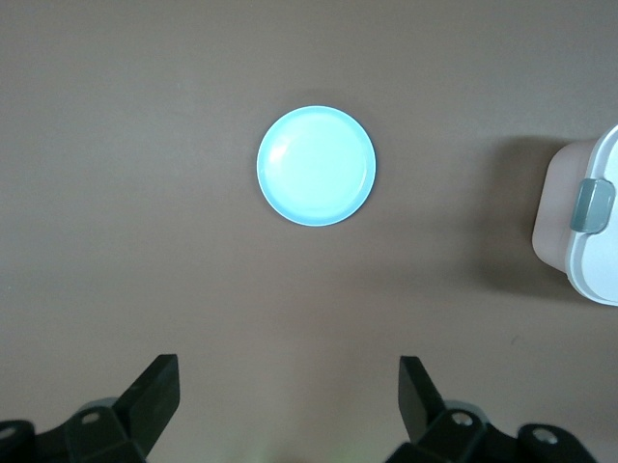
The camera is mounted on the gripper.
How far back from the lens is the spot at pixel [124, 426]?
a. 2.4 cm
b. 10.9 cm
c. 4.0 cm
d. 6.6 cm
b. 10.9 cm

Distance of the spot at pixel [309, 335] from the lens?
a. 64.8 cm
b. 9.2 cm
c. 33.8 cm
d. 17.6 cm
a. 64.8 cm

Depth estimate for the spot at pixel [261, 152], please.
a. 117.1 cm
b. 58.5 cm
b. 58.5 cm

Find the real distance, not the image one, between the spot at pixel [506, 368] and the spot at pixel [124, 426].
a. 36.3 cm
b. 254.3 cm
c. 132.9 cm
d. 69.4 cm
d. 69.4 cm

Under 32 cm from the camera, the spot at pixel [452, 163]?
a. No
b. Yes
a. No

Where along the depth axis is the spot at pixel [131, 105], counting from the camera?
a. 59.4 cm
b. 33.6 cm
a. 59.4 cm

